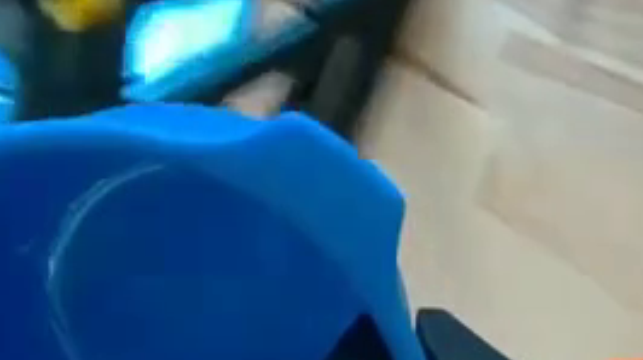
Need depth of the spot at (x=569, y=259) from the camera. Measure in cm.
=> 36.2 cm
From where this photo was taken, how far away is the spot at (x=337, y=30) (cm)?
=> 46.3 cm
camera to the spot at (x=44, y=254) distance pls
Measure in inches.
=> 5.0 in
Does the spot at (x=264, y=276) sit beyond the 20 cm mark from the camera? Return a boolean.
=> False
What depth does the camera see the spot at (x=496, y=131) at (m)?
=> 0.411 m
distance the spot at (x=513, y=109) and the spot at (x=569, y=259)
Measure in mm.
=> 86 mm
